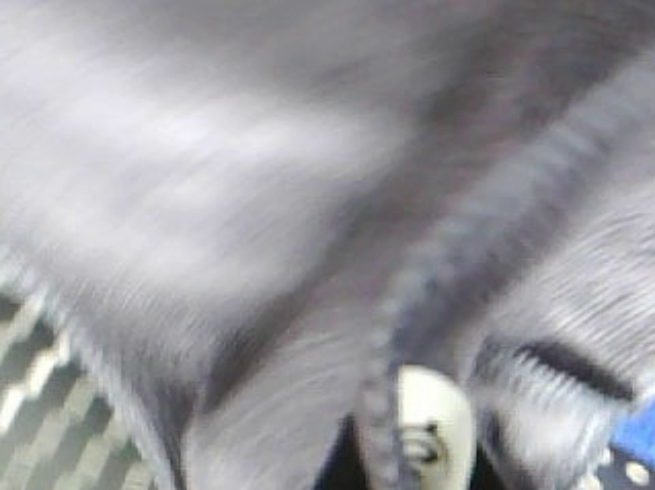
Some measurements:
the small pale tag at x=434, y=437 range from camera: 0.107 m.
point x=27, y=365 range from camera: 0.213 m.
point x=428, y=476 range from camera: 0.099 m.
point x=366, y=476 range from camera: 0.099 m.
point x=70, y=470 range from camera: 0.210 m.
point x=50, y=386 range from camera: 0.214 m.
